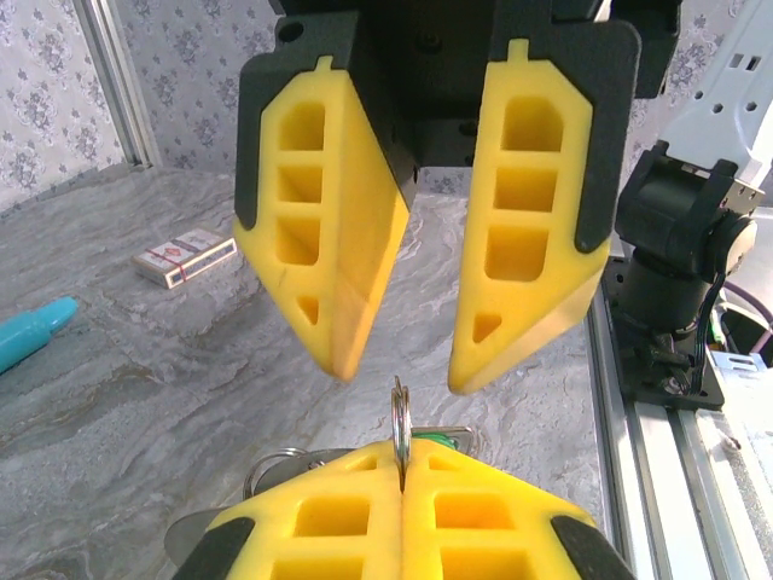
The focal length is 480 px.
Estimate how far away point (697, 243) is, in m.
0.321
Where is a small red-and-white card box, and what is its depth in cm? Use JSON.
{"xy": [184, 256], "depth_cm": 48.4}
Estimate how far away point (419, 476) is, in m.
0.075
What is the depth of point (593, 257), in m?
0.082
